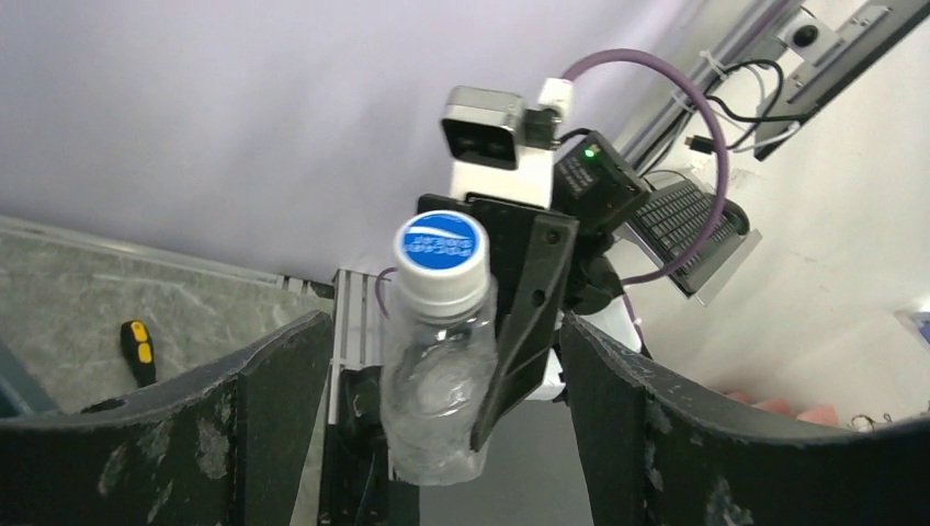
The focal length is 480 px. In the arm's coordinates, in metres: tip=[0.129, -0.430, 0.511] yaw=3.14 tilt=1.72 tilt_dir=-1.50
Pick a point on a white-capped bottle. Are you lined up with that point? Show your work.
White-capped bottle: pixel (440, 351)
Going straight down, the gripper lands at: (443, 323)
Gap right in the image: about 0.007 m
Gap up in the image: about 0.005 m (measured parallel to the ground, though from here the point appears below the landing spot)
Image right, in the arm's axes = (cos(yaw), sin(yaw)) = (cos(3.14), sin(3.14)) = (-1.000, 0.002)
Image up, in the arm's axes = (-sin(yaw), cos(yaw)) = (-0.002, -1.000)
Move = gap right * image right + gap up * image up = 0.007 * (-1.000, 0.002) + 0.005 * (-0.002, -1.000) = (-0.007, -0.005) m
New position = tip + move = (0.129, -0.430) + (-0.007, -0.005) = (0.122, -0.435) m
Length of the move = sqrt((-0.007)^2 + (-0.005)^2) = 0.009 m
Lined up (within 0.02 m)? 0.009 < 0.02, so yes
